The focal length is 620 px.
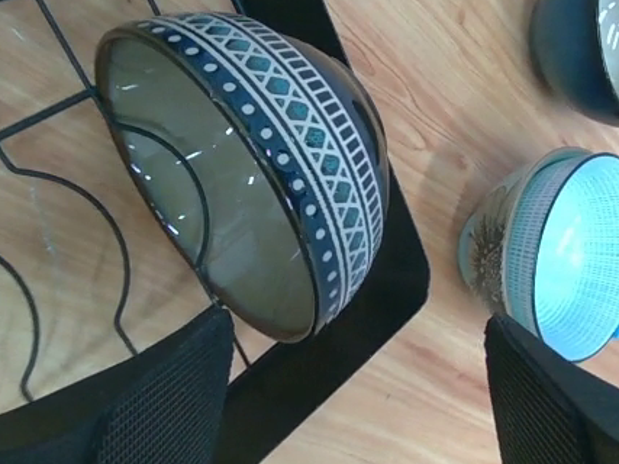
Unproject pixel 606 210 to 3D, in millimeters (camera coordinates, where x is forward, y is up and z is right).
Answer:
(344, 12, 173)

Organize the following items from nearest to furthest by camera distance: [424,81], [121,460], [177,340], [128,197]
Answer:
1. [121,460]
2. [177,340]
3. [128,197]
4. [424,81]

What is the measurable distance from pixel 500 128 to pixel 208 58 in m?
0.264

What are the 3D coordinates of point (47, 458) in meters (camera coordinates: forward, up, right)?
(0.072, -0.025, -0.029)

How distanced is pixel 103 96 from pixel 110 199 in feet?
0.152

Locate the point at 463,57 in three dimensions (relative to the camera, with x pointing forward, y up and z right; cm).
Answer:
(35.7, 10.2, 9.0)

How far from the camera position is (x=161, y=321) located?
26.6cm

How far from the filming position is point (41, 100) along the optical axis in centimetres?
23.7

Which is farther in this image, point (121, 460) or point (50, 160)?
point (50, 160)

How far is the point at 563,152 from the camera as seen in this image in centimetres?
31.3

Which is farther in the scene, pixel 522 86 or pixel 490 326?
pixel 522 86

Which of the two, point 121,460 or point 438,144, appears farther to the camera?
point 438,144

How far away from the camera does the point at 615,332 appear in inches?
13.62

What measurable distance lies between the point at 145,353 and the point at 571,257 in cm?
30.5

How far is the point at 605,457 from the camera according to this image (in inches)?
2.60

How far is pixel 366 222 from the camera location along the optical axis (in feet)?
0.584

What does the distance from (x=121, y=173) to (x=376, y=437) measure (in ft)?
0.624

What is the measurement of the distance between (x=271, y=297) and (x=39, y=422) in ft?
0.412

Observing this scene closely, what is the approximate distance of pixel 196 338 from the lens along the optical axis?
125 mm

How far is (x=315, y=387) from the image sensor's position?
236 mm

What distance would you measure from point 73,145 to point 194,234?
0.055 metres

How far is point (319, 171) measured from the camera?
162 mm

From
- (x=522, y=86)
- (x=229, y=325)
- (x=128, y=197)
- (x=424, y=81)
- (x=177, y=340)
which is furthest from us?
(x=522, y=86)
